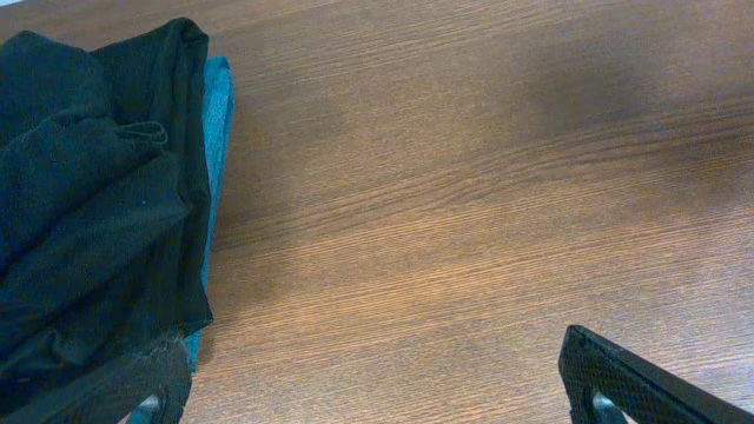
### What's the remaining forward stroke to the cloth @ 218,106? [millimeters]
308 millimeters

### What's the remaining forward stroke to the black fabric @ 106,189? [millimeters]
138 millimeters

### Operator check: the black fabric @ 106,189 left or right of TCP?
left

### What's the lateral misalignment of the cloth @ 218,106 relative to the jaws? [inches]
left 6.1 inches

